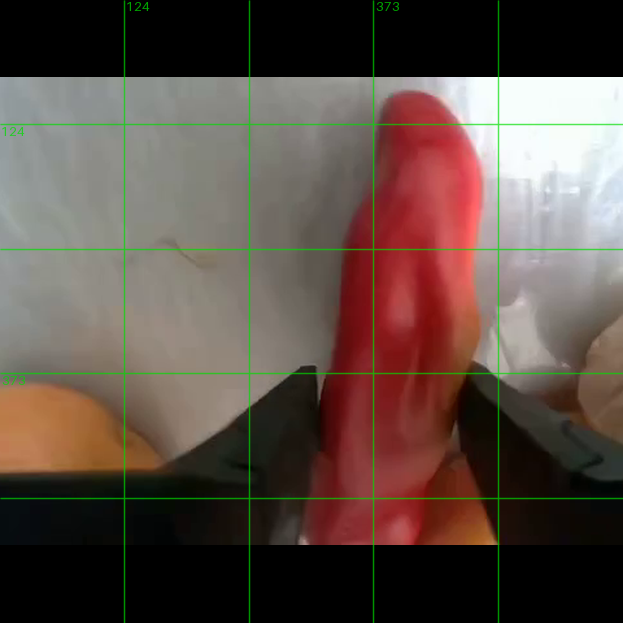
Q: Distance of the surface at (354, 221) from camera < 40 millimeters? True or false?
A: false
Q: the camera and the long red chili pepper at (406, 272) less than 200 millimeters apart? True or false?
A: true
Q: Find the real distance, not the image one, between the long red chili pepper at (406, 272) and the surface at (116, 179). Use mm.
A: 83
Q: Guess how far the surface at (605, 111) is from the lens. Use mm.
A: 90
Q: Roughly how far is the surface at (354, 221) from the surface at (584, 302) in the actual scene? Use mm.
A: 70
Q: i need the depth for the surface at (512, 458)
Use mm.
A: 72
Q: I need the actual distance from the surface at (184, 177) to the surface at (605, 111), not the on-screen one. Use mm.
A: 103
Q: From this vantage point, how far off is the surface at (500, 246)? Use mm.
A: 107
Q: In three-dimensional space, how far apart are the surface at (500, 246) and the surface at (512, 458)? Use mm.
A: 58
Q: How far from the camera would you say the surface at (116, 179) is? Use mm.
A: 116
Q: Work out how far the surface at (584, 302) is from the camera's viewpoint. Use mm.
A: 109
